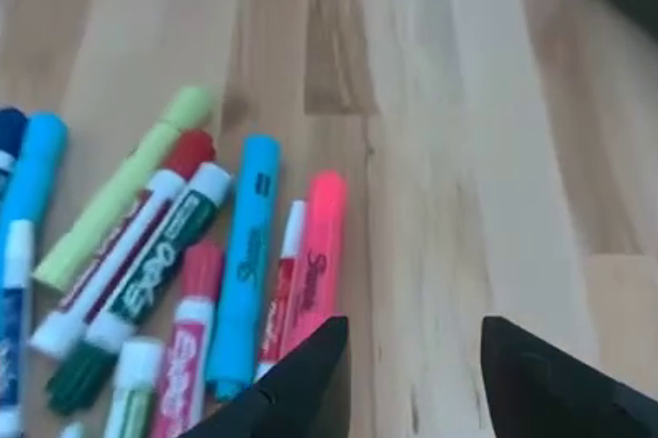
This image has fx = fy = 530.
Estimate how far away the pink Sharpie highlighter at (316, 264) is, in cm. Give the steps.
Actual size ≈ 1.8 cm
Opposite edges: (297, 262), (338, 268)
Size in the image = √((338 − 297)² + (268 − 262)²) = 41 px
Depth = focal length × actual size / size in the image = 530 × 1.8 / 41 = 23.3 cm
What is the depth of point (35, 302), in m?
0.23
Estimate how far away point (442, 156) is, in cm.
27.3
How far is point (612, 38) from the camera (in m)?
0.31
